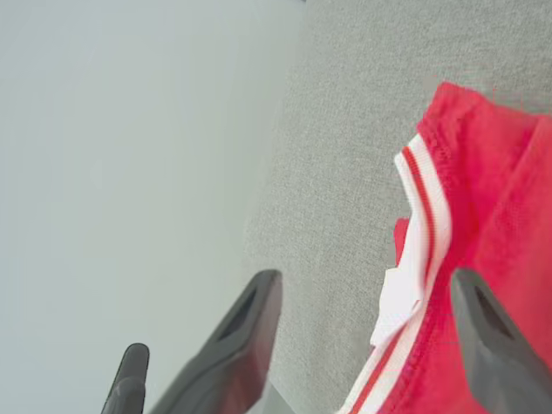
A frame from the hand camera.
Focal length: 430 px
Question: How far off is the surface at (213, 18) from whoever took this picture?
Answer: about 714 mm

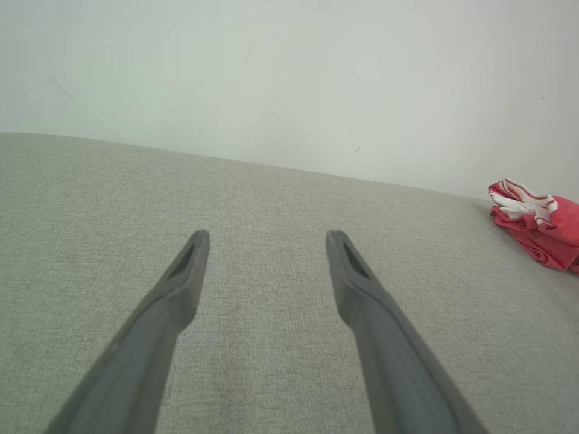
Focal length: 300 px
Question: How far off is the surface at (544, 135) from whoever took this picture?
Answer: about 702 mm

